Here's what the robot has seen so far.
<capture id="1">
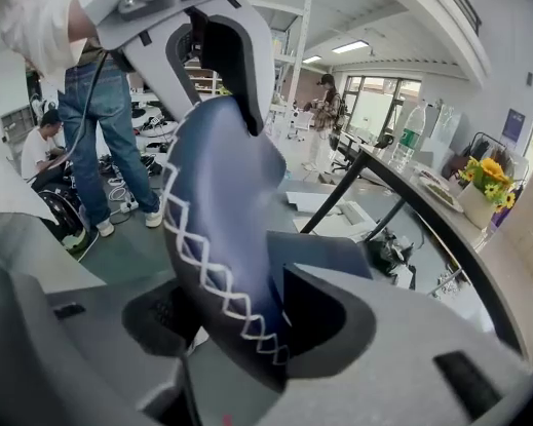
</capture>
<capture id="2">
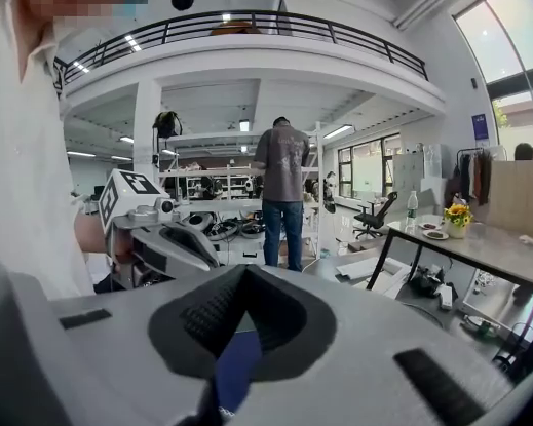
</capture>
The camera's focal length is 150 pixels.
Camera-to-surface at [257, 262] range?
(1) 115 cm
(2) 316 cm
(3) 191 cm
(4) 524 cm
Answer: (3) 191 cm
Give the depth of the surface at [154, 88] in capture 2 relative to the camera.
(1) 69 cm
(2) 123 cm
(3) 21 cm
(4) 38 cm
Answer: (2) 123 cm
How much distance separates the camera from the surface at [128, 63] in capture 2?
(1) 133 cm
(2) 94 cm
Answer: (2) 94 cm
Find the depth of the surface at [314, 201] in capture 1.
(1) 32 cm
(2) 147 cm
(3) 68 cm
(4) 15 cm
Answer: (2) 147 cm
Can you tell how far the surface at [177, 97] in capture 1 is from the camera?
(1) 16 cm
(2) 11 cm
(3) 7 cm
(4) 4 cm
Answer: (3) 7 cm
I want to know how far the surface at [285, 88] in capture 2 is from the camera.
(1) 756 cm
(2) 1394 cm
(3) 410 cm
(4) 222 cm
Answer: (4) 222 cm
